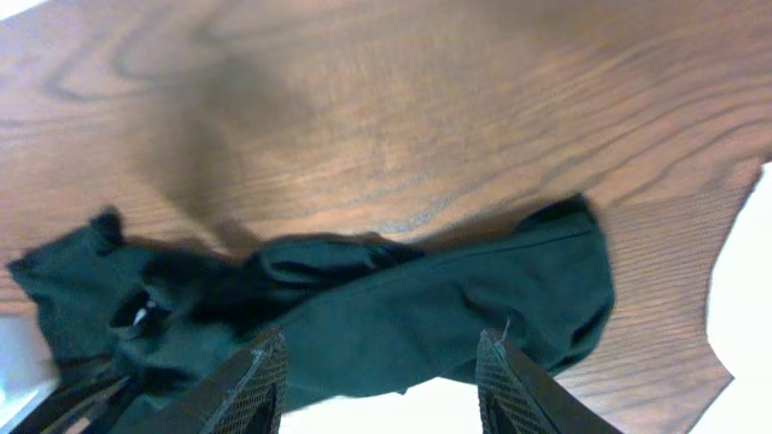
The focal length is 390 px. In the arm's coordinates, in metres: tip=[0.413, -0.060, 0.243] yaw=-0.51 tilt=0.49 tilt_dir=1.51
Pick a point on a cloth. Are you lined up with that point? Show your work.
Cloth: at (381, 309)
Where the gripper would land: (447, 261)
Gap right in the picture ≈ -0.055 m
Gap up in the picture ≈ -0.043 m
Picture right, in the arm's axes = (cos(yaw), sin(yaw)) = (cos(-0.51), sin(-0.51)) = (0.873, -0.488)
Picture up, in the arm's axes = (-sin(yaw), cos(yaw)) = (0.488, 0.873)
Move = gap right × picture right + gap up × picture up = -0.055 × (0.873, -0.488) + (-0.043) × (0.488, 0.873) = (-0.069, -0.011) m
Target = tip + move = (0.413, -0.060) + (-0.069, -0.011) = (0.344, -0.071) m
Distance to move = √((-0.069)² + (-0.011)²) = 0.070 m
Lined up (within 0.02 m)? 0.070 ≥ 0.02, so no
